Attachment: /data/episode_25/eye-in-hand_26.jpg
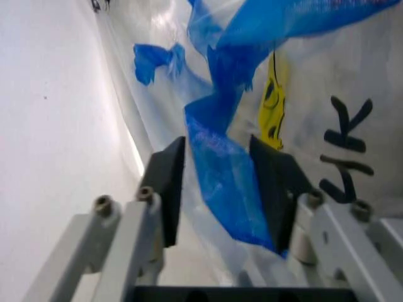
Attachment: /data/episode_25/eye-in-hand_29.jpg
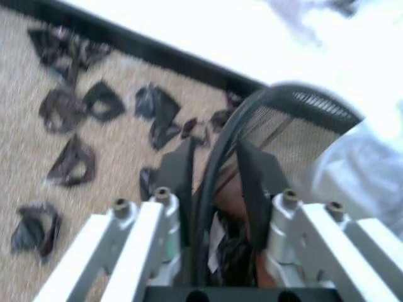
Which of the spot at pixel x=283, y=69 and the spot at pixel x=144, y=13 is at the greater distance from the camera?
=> spot at pixel x=283, y=69
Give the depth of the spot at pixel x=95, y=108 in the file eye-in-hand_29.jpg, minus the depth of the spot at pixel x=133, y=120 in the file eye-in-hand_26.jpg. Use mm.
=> 109
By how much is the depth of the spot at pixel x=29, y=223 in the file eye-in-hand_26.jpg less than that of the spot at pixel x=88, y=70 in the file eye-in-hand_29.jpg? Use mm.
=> 129
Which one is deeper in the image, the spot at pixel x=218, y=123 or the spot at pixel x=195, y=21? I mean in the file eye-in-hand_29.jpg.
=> spot at pixel x=218, y=123
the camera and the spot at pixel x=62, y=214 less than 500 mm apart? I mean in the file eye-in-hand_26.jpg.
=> yes
